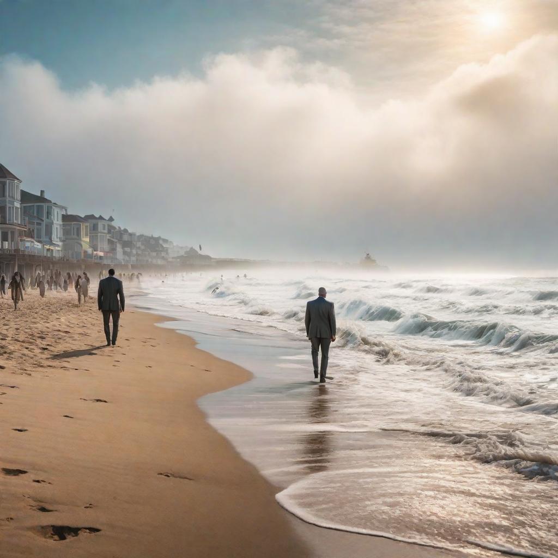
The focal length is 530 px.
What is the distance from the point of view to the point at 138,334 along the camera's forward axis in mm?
17891

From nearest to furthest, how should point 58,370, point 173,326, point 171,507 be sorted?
1. point 171,507
2. point 58,370
3. point 173,326

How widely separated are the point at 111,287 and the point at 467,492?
35.0ft

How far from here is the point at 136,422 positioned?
702cm

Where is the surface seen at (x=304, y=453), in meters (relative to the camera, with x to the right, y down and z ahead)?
(0.30, 2.09, 6.32)

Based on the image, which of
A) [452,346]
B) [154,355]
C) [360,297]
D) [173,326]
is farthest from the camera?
[360,297]

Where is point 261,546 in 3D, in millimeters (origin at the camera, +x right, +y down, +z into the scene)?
(-127, 1975, 3895)

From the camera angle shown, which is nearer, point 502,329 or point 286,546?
point 286,546

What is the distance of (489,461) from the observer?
620 centimetres

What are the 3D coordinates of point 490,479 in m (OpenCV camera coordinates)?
(2.23, 2.12, 5.57)

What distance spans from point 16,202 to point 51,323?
57718 mm

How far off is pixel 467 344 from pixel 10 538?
58.4 ft

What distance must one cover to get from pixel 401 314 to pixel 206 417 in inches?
841

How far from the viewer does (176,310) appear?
32.4m

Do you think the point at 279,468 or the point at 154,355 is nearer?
the point at 279,468

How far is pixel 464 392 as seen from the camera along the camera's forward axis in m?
10.5

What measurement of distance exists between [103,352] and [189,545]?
9746 mm

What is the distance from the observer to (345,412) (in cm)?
859

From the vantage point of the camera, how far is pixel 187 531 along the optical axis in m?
3.97

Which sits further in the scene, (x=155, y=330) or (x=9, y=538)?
(x=155, y=330)

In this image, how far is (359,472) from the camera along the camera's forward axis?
5668 millimetres

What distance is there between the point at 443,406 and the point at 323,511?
17.4ft

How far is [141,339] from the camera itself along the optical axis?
16.7 metres
